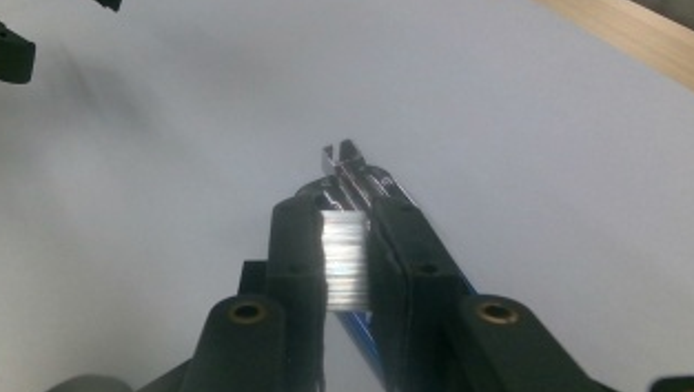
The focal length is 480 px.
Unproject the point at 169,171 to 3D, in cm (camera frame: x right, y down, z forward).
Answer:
(-9.8, -1.4, 25.9)

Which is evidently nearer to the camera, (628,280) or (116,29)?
(628,280)

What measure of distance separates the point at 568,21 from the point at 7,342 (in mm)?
396

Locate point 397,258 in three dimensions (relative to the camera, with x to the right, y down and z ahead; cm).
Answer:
(0.8, 1.1, 8.3)

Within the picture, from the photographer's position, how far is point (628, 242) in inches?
9.33

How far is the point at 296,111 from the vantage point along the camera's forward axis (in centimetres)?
29.3

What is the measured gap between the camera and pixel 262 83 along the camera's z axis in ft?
1.021

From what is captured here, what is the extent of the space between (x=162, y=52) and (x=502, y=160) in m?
0.239

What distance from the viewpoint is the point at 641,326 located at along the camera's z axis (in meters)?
0.210

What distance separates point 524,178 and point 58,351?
23.8cm

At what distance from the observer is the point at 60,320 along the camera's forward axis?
200 mm

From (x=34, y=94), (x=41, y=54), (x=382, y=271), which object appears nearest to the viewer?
(x=382, y=271)

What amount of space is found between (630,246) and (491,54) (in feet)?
0.521

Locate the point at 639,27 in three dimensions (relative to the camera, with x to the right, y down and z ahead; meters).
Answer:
(0.225, -0.131, 0.399)

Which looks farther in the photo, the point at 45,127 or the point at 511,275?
the point at 45,127

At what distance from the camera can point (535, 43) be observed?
34.3 centimetres

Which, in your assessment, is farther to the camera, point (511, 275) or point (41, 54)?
point (41, 54)

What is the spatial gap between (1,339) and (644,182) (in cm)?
31.6

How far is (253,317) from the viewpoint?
0.068 m

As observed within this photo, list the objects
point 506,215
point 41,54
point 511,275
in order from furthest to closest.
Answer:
point 41,54 → point 506,215 → point 511,275

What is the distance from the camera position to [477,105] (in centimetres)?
30.0

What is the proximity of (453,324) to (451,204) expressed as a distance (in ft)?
0.591

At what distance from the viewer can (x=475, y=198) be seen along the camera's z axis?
25.2 centimetres
